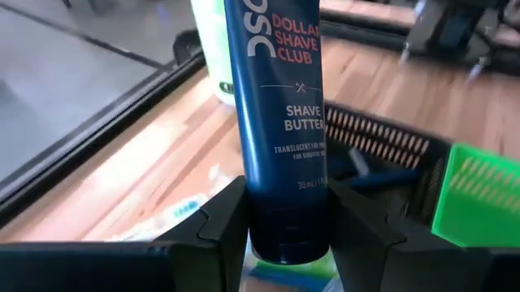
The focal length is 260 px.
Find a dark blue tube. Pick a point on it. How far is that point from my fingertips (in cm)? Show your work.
Where the fingertips would meet: pixel (286, 193), depth ≈ 11.0 cm
Dark blue tube: pixel (283, 129), depth ≈ 8.4 cm
Ahead = object depth - fingertip depth = 8.4 - 11.0 = -2.6 cm
Right of the fingertips ≈ -0.3 cm
Down from the fingertips ≈ -2.5 cm
Total distance = sqrt(ahead^2 + right^2 + down^2) = sqrt((-2.6)^2 + (-0.3)^2 + (-2.5)^2) = 3.6 cm
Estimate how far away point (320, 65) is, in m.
0.091
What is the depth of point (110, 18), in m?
2.881
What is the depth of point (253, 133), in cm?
8.6
